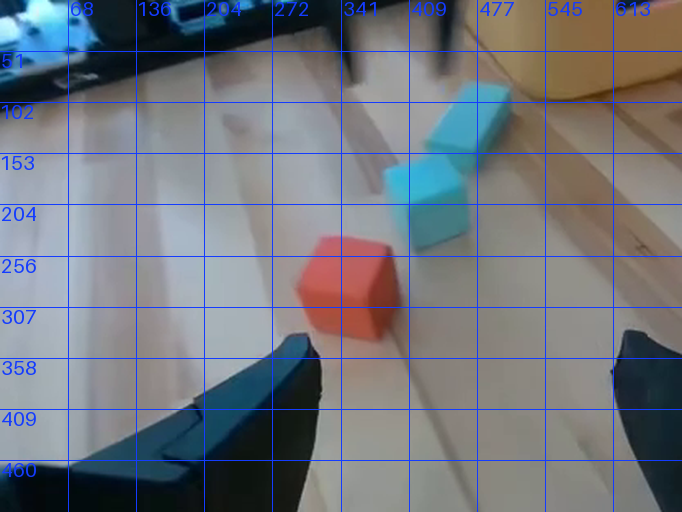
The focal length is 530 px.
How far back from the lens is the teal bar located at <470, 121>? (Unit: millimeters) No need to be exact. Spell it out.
Two hundred eighty-four millimetres

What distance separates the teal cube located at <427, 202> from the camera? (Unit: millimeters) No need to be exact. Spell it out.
Two hundred thirty-two millimetres

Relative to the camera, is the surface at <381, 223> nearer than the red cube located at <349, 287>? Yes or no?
No

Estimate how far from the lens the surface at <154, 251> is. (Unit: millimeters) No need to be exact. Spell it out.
Two hundred eighty-seven millimetres

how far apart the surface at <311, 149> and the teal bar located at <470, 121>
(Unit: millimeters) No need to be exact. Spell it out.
Ninety-five millimetres

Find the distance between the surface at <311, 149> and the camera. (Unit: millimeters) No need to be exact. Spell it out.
Three hundred twenty-two millimetres

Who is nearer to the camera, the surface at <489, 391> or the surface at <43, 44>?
The surface at <489, 391>

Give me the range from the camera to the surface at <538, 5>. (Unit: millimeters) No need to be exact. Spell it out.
Two hundred sixty-two millimetres

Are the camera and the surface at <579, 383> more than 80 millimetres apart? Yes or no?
Yes

